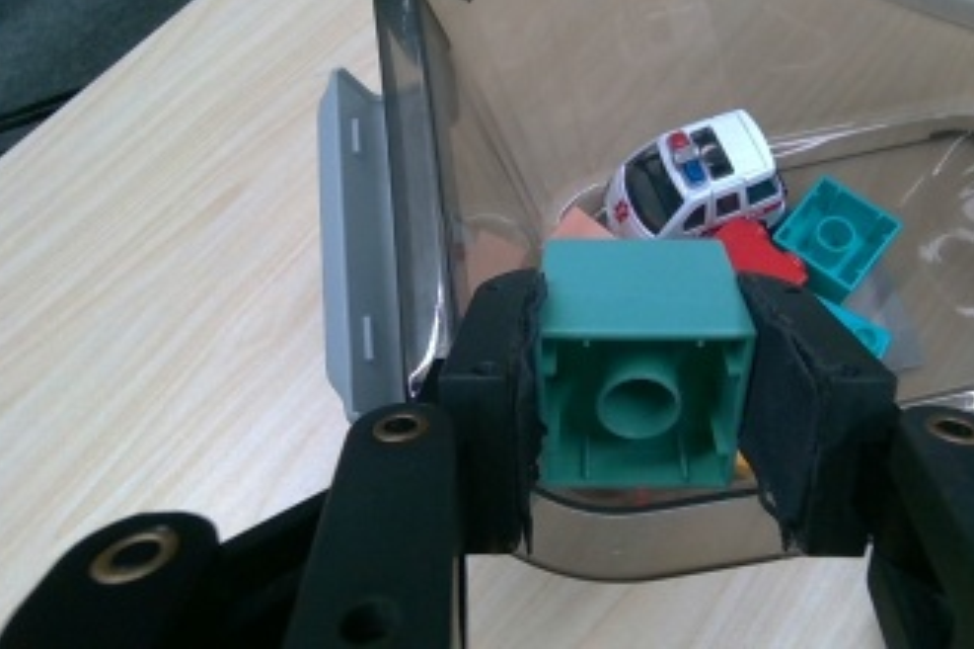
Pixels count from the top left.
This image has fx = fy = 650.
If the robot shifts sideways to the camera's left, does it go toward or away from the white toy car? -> away from
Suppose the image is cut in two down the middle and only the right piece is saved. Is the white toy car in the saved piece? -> yes
